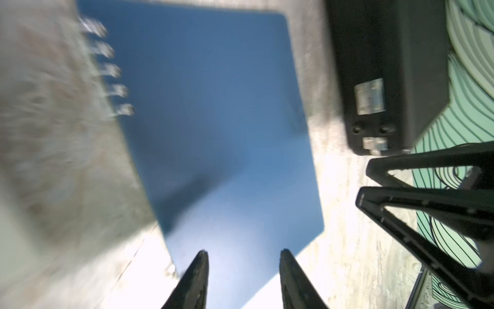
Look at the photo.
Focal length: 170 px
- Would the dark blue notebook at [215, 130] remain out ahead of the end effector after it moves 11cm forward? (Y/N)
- N
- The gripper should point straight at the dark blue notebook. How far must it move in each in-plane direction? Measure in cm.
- Left: 2.2cm / up: 4.5cm
